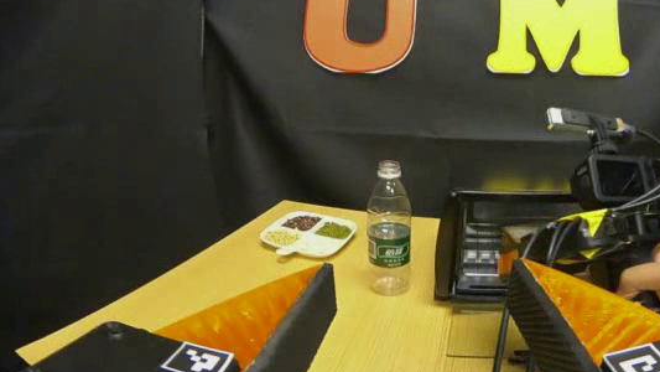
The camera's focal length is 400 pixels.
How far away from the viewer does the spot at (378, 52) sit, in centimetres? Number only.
85
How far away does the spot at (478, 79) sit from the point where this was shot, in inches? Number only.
31
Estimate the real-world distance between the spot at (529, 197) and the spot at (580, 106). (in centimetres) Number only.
50
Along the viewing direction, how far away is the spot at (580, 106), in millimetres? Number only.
729
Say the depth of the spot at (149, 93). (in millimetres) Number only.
810
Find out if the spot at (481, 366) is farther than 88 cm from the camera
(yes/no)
No.
